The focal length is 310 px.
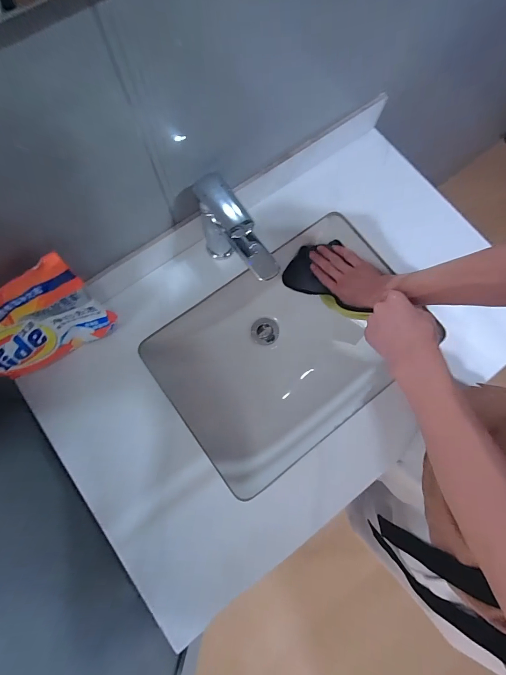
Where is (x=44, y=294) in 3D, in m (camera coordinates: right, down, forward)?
(-0.253, -0.053, 0.376)

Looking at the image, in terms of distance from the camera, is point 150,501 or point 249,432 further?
point 249,432

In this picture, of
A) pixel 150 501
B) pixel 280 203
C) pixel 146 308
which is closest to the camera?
pixel 150 501

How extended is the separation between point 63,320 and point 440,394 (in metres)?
0.492

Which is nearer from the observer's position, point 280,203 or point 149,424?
point 149,424

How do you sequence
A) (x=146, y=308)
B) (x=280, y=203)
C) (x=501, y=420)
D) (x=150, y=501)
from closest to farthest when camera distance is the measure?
(x=501, y=420)
(x=150, y=501)
(x=146, y=308)
(x=280, y=203)

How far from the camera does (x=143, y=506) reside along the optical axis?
1.472ft

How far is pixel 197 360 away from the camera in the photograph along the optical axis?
2.009 ft

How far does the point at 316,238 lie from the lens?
607mm

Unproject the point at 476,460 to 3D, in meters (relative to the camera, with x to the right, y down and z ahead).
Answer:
(0.213, 0.117, 0.294)

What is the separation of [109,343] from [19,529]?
0.309 m

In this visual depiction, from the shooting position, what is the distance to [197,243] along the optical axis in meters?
0.539

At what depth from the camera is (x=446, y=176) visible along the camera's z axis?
171.8cm

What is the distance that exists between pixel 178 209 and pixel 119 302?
0.183 meters

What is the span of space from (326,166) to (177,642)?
772 mm

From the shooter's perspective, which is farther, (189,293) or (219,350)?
(219,350)

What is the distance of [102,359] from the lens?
491 mm

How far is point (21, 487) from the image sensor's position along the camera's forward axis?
0.524 m

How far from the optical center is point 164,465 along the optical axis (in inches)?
18.48

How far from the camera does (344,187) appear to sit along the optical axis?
60.2 centimetres

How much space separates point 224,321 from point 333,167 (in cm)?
35.9

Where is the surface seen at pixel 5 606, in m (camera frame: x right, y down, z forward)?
(-0.323, 0.351, 0.403)

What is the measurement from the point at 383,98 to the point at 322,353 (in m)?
0.479
